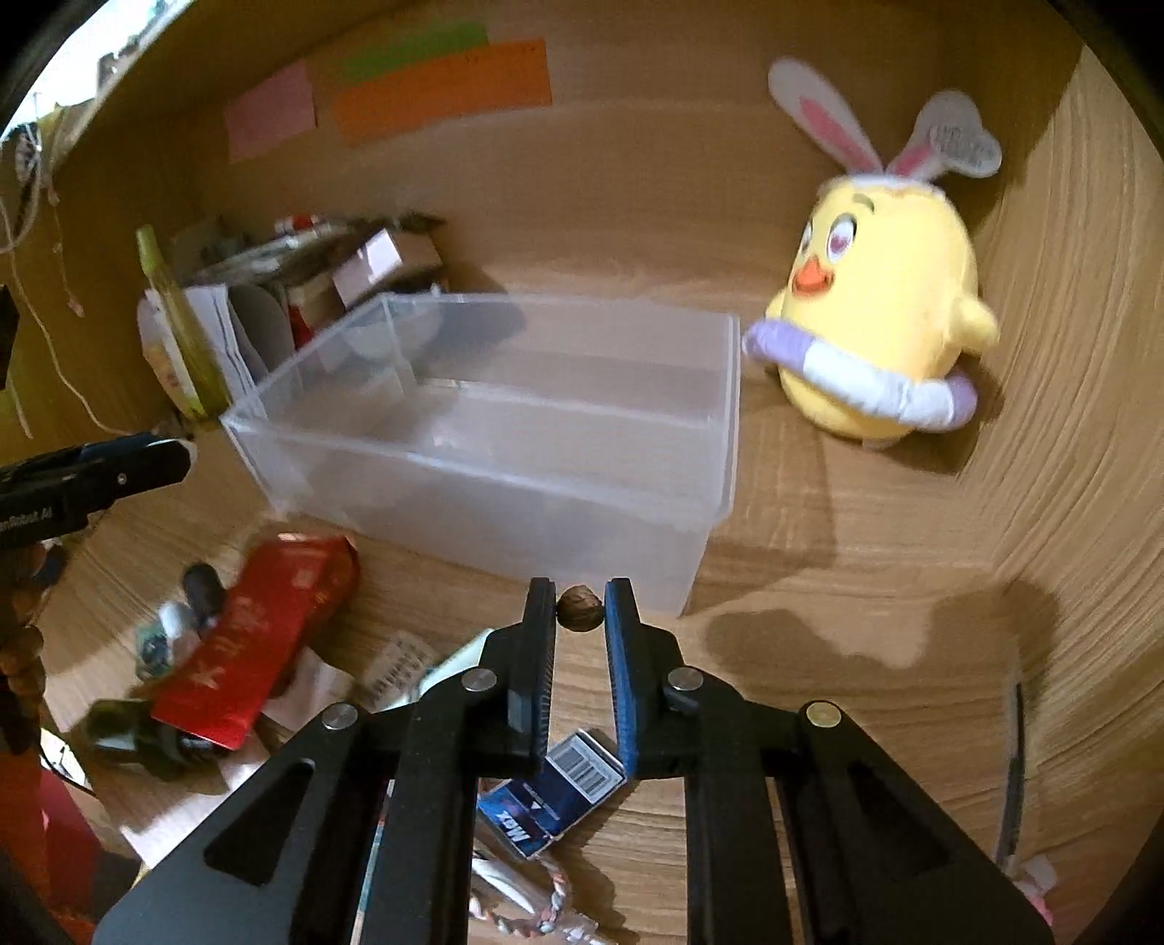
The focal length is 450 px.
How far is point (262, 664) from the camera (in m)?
0.132
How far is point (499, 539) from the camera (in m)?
0.183
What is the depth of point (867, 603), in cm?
17.8
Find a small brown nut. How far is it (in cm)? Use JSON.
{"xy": [580, 608], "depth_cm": 11.8}
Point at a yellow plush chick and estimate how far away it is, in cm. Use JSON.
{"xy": [882, 283], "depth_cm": 17.8}
